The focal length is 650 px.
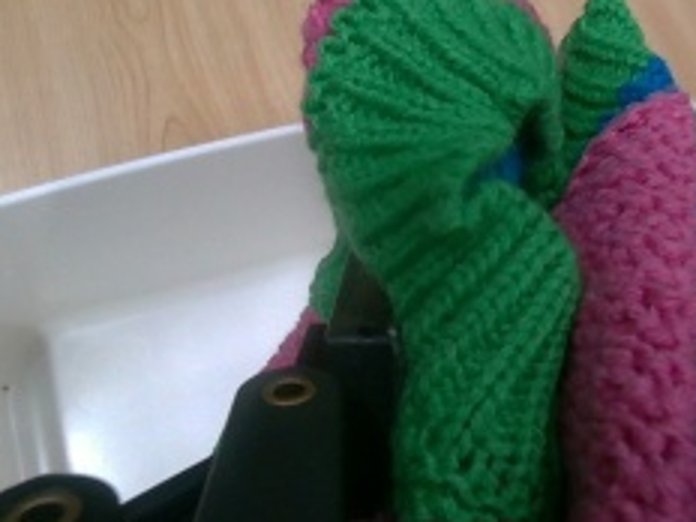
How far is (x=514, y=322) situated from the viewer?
7.0 cm

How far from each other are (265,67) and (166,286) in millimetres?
112

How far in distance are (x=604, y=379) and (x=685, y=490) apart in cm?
1.3

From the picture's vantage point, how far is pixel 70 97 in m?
0.290

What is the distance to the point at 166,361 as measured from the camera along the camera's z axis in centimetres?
26.2

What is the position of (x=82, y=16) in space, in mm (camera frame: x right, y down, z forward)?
(-117, -109, 301)

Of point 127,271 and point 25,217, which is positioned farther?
point 127,271

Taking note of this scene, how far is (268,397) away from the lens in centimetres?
7.4

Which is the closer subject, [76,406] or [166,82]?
[76,406]

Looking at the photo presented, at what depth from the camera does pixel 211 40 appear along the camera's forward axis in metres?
0.305

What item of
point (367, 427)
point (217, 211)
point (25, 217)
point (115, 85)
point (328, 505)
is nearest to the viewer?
point (328, 505)

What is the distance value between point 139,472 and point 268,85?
17.2 centimetres

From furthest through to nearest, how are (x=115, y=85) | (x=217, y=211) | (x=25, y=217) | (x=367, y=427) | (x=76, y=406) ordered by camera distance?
(x=115, y=85), (x=76, y=406), (x=217, y=211), (x=25, y=217), (x=367, y=427)

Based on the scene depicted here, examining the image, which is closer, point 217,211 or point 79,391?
point 217,211

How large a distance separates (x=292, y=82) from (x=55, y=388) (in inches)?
6.39

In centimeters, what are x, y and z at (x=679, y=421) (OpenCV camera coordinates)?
(3.5, 1.7, 6.4)

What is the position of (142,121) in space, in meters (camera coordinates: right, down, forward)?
(-0.087, -0.060, 0.291)

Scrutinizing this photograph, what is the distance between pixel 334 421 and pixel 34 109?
0.876 feet

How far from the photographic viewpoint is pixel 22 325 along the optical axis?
0.818 ft

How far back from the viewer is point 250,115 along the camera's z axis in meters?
0.296

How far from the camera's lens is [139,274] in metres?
0.248

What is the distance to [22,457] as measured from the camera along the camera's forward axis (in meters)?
0.249

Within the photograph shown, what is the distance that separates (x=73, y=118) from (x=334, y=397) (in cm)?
25.5
